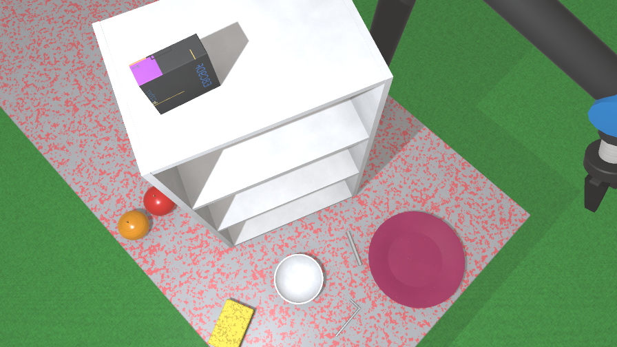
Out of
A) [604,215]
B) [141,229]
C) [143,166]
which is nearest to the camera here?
[143,166]

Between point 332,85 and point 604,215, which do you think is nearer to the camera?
point 332,85

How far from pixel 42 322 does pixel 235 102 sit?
5.708 ft

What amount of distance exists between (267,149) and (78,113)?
69.9 centimetres

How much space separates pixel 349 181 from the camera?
104.3 centimetres

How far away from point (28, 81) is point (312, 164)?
32.70 inches

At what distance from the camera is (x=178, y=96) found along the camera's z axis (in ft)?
1.733

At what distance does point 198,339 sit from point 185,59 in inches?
60.88

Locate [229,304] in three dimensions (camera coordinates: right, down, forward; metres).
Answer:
(-0.172, 0.286, 0.998)

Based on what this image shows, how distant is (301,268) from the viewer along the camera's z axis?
3.413 feet

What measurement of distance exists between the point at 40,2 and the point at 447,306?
4.382 feet

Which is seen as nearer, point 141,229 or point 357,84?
point 357,84

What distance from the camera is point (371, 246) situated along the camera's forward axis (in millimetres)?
1038

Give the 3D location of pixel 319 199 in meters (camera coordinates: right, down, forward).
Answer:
(0.027, 0.061, 1.082)

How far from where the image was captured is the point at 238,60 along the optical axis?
565 millimetres

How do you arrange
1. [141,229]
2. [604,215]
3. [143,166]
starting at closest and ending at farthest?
[143,166] → [141,229] → [604,215]

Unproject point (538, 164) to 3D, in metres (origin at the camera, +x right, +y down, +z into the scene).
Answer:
(0.995, -0.037, 1.981)

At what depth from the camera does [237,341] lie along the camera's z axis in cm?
97.5

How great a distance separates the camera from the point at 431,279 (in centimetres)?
102.7

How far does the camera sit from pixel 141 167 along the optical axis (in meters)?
0.524

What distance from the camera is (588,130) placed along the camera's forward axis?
2.024 metres

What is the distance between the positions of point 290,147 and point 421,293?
0.504 m
